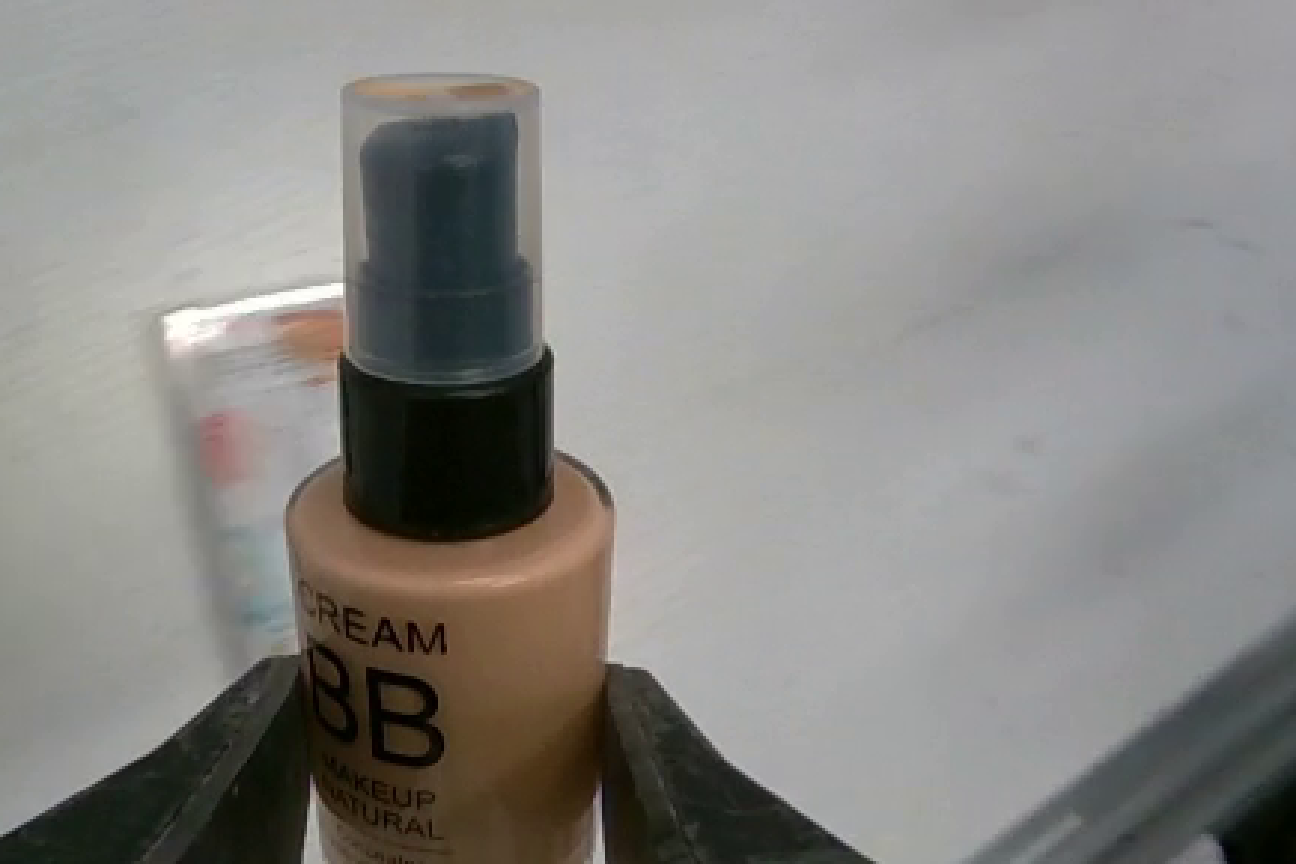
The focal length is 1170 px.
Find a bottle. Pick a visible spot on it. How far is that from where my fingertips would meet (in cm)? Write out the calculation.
Where the fingertips would meet: at (456, 691), depth ≈ 14.9 cm
Bottle: at (451, 546), depth ≈ 12.0 cm
Forward = object depth − fingertip depth = 12.0 − 14.9 = -2.9 cm
Right of the fingertips ≈ 0.0 cm
Down from the fingertips ≈ -1.8 cm
Straight-line distance = √(forward² + right² + down²) = √((-2.9)² + 0.0² + (-1.8)²) = 3.4 cm
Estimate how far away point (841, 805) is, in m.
0.353
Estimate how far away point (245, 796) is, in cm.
10.6
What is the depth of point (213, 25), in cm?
28.3
